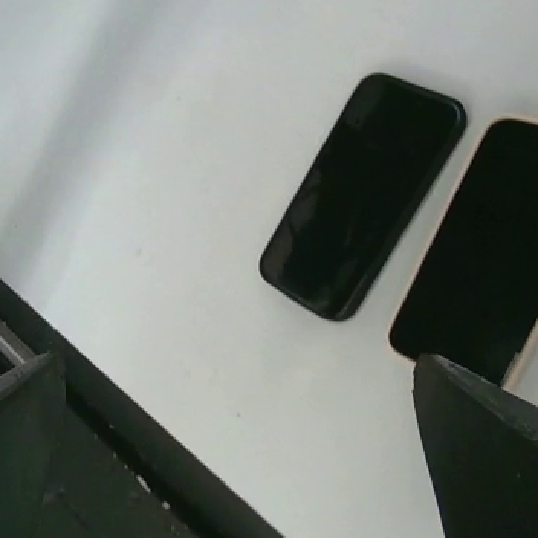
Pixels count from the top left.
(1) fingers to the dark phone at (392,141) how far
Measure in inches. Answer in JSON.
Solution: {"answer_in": 10}
